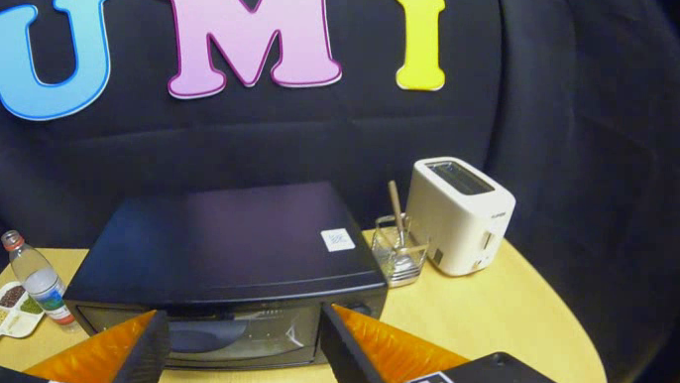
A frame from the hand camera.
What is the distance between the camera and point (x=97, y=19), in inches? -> 16.1 inches
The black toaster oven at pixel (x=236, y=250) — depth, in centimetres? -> 32.6 centimetres
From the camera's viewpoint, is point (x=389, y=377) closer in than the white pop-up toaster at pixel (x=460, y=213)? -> Yes
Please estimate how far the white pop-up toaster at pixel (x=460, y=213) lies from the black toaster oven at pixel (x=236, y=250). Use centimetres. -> 34.6 centimetres
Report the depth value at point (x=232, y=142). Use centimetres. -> 64.7 centimetres
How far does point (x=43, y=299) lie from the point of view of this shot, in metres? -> 0.256 metres
